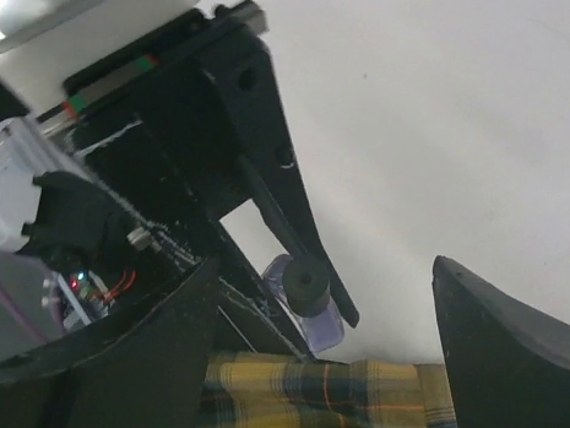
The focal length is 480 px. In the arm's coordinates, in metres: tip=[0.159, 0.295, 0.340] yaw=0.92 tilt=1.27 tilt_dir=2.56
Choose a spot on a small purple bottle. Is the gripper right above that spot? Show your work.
Small purple bottle: pixel (297, 280)
Going straight down, the gripper lands at: (413, 358)
Offset right in the image ≈ -0.017 m
Offset up in the image ≈ 0.002 m
Image right, in the arm's axes = (cos(yaw), sin(yaw)) = (cos(0.92), sin(0.92)) = (0.606, 0.796)
Image up, in the arm's axes = (-sin(yaw), cos(yaw)) = (-0.796, 0.606)
Move = offset right × image right + offset up × image up = -0.017 × (0.606, 0.796) + 0.002 × (-0.796, 0.606) = (-0.012, -0.012) m
Target = tip + move = (0.159, 0.295) + (-0.012, -0.012) = (0.147, 0.283) m
Length of the move = √((-0.012)² + (-0.012)²) = 0.017 m
Lined up (within 0.02 m)? 0.017 < 0.02, so yes
